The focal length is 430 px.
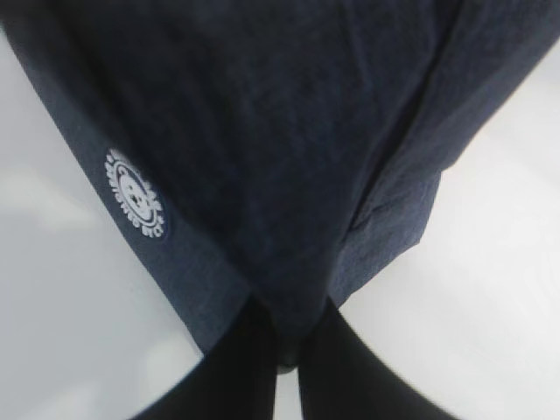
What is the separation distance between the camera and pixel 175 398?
6.7 centimetres

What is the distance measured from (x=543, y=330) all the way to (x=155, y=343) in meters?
0.208

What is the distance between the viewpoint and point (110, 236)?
0.767 ft

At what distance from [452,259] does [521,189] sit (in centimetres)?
6.7

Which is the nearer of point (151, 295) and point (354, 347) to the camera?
point (354, 347)

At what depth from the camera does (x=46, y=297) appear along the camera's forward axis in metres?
0.220

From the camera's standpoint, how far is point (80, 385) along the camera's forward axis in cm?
20.8

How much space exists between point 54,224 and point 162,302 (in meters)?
0.072

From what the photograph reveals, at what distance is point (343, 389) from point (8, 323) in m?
0.208

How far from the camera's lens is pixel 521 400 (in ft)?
0.735

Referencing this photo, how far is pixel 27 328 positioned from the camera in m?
0.214

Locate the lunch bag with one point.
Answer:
[290,131]

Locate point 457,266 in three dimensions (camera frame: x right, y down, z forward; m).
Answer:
(0.100, 0.040, 0.246)

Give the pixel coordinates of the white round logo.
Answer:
(134,194)

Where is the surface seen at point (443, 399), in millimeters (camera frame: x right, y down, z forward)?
(83, 104, 221)

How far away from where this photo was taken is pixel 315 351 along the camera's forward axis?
8.2 centimetres

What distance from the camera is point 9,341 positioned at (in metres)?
0.212

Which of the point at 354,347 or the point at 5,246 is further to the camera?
the point at 5,246

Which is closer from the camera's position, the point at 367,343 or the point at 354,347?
the point at 354,347
